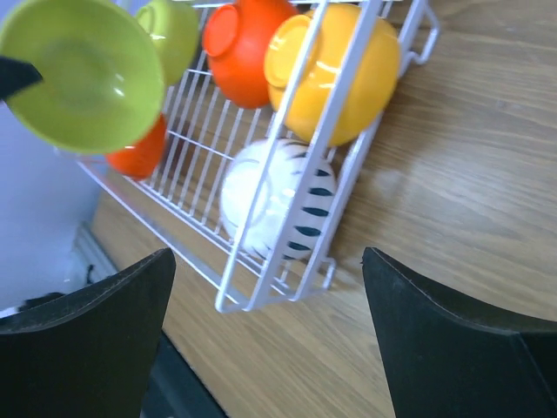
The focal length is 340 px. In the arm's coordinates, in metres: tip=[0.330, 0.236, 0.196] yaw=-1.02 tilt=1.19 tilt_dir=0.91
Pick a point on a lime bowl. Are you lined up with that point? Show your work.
Lime bowl: pixel (97, 99)
Going straight down, the gripper lands at: (414, 262)
Error right in the image ≈ -0.169 m
Error up in the image ≈ 0.128 m
Image right, in the arm's axes = (cos(yaw), sin(yaw)) = (cos(-1.02), sin(-1.02)) = (0.523, -0.852)
Image up, in the arm's axes = (-sin(yaw), cos(yaw)) = (0.852, 0.523)
Move = error right × image right + error up × image up = -0.169 × (0.523, -0.852) + 0.128 × (0.852, 0.523) = (0.021, 0.211) m
Goal = tip + move = (0.330, 0.236) + (0.021, 0.211) = (0.351, 0.447) m
Distance to move = √(0.021² + 0.211²) = 0.212 m
Lined up (within 0.02 m)? 0.212 ≥ 0.02, so no
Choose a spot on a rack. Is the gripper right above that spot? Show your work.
Rack: pixel (210, 130)
Going straight down, the gripper lands at: (414, 262)
Error right in the image ≈ -0.265 m
Error up in the image ≈ 0.190 m
Image right, in the arm's axes = (cos(yaw), sin(yaw)) = (cos(-1.02), sin(-1.02)) = (0.523, -0.852)
Image up, in the arm's axes = (-sin(yaw), cos(yaw)) = (0.852, 0.523)
Move = error right × image right + error up × image up = -0.265 × (0.523, -0.852) + 0.190 × (0.852, 0.523) = (0.023, 0.325) m
Goal = tip + move = (0.330, 0.236) + (0.023, 0.325) = (0.353, 0.561) m
Distance to move = √(0.023² + 0.325²) = 0.326 m
Lined up (within 0.02 m)? 0.326 ≥ 0.02, so no
